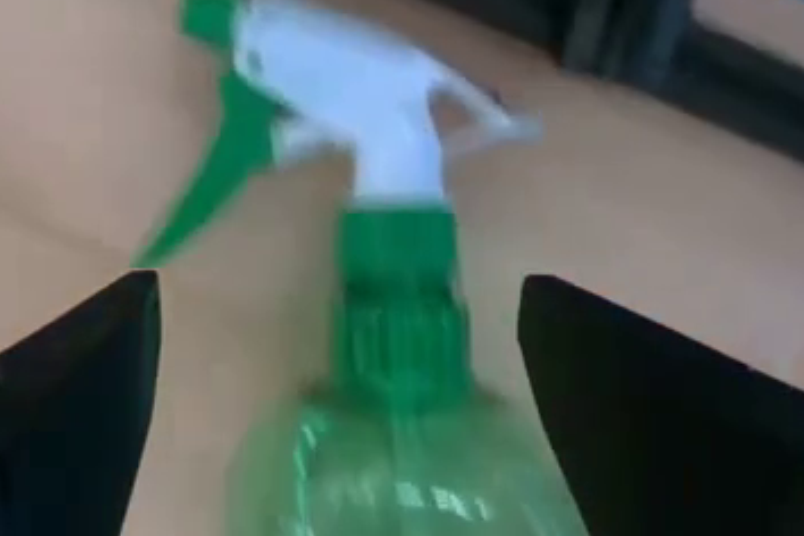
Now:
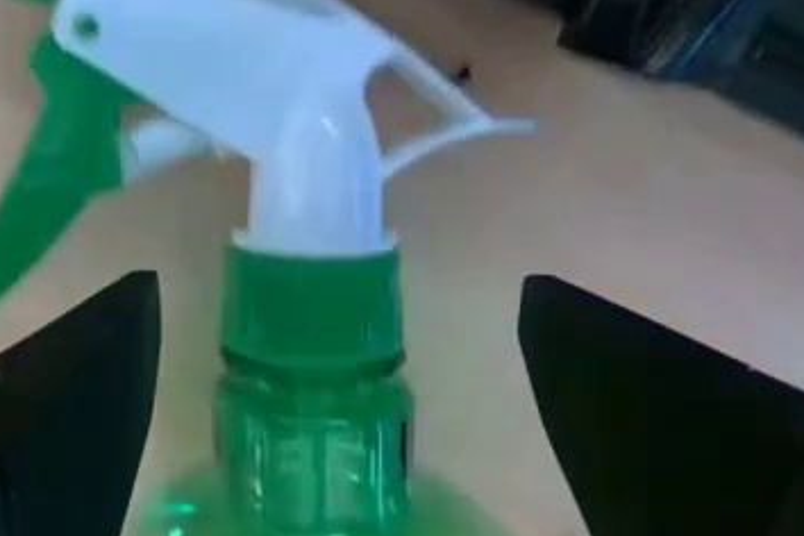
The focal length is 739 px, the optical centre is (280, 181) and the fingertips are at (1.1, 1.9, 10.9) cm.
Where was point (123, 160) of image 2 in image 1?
[274, 147]
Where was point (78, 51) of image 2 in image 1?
[247, 76]
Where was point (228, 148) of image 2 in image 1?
[343, 140]
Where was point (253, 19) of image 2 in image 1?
[357, 51]
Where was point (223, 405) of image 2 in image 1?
[338, 318]
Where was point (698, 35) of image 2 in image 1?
[635, 51]
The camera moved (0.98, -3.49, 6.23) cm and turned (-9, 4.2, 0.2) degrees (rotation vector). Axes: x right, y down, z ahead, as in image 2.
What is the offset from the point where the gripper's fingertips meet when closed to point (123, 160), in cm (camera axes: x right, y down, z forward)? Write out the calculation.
Same point in image 1: (274, 147)
Lens distortion: small
Without the rotation = (274, 147) rotated by (9, -4.2, -0.2) degrees = (219, 29)
Parallax in y = 29 − 160 = -131 px
Pixels from centre = 29 − 181 = -152 px
Depth = (focal length × move down − pixels from centre × move ahead) / parallax = (739 × (-3.49) − (-152) × 6.23) / (-131) = (-2579.11 − (-946.96)) / (-131) = -1632.15 / (-131) = 12.5 cm
Right of the camera = (x − centre x) × depth / focal length = (123 − 280) × 12.5 / 739 = -2.7 cm
Down from the camera = (y − centre y) × depth / focal length = (160 − 181) × 12.5 / 739 = -0.4 cm
Offset = (right, down, depth) − fingertips = (-2.7, -0.4, 12.5) − (1.1, 1.9, 10.9) = (-3.8, -2.3, 1.6) cm
Is that point where the fingertips would close? no
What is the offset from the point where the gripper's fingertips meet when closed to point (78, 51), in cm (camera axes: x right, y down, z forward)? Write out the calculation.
Same point in image 1: (247, 76)
Lens distortion: small
Without the rotation = (247, 76) rotated by (9, -4.2, -0.2) degrees = (190, -47)
Parallax in x = 190 − 78 = 112 px
Pixels from centre = 190 − 280 = -90 px
Depth = (focal length × move right − pixels from centre × move ahead) / parallax = (739 × 0.98 − (-90) × 6.23) / 112 = (724.22 − (-560.7)) / 112 = 1284.92 / 112 = 11.5 cm
Right of the camera = (x − centre x) × depth / focal length = (78 − 280) × 11.5 / 739 = -3.1 cm
Down from the camera = (y − centre y) × depth / focal length = (51 − 181) × 11.5 / 739 = -2.0 cm
Offset = (right, down, depth) − fingertips = (-3.1, -2.0, 11.5) − (1.1, 1.9, 10.9) = (-4.2, -3.9, 0.6) cm
Is that point where the fingertips would close? no
